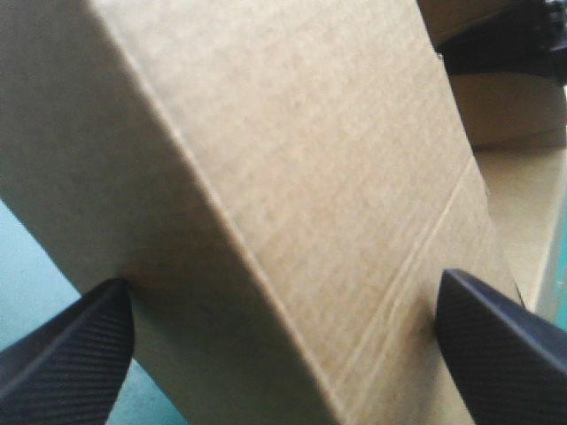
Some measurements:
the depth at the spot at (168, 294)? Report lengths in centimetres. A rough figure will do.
11 centimetres
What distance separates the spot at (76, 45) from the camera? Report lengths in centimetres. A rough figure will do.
8 centimetres
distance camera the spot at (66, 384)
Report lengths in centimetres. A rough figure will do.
9 centimetres
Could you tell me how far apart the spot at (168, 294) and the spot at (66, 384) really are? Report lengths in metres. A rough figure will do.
0.03 metres
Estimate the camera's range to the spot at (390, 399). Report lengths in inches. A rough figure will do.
4 inches
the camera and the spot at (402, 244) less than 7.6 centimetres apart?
nope
